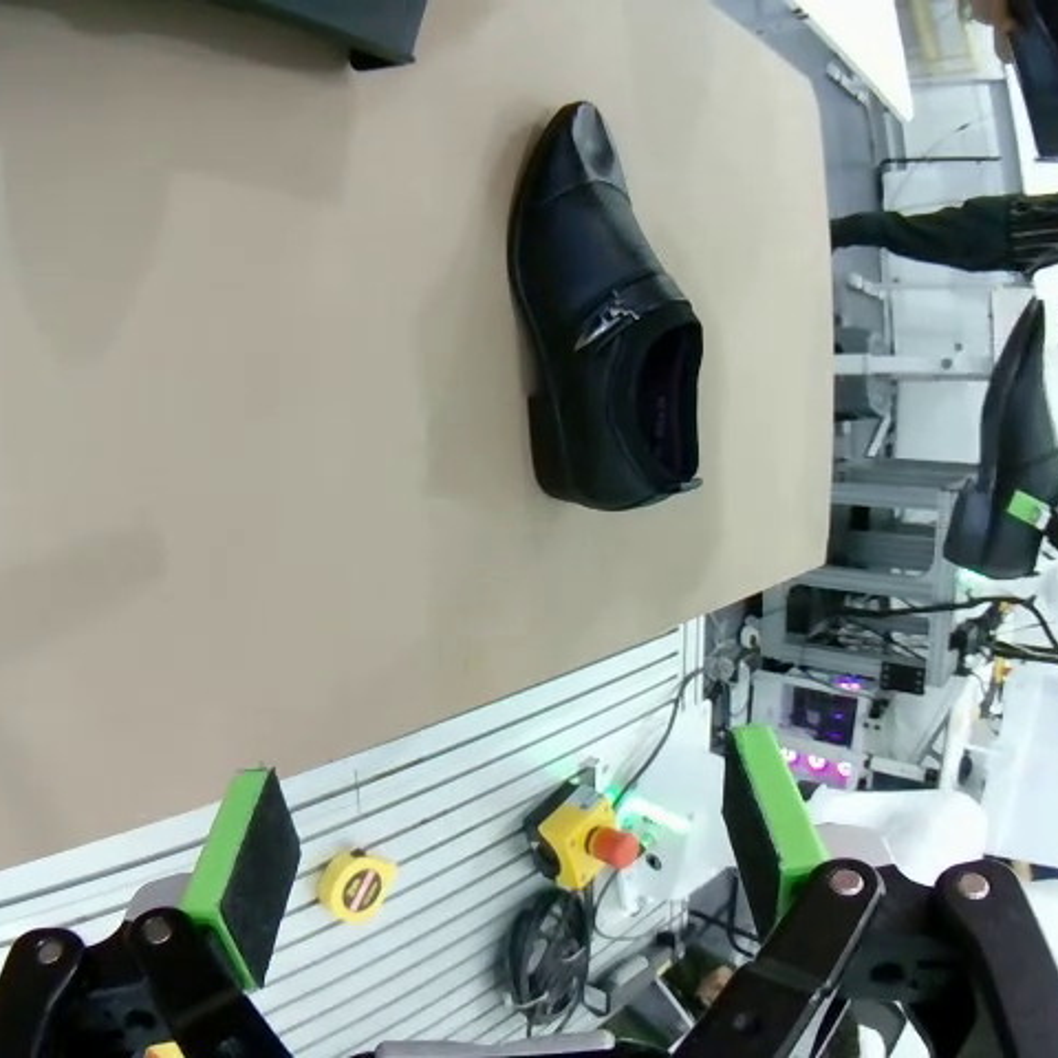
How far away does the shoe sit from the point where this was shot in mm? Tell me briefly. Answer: From the lens, the shoe is about 460 mm away.
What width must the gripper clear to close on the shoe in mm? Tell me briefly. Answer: The estimated width of the shoe is 104 mm.
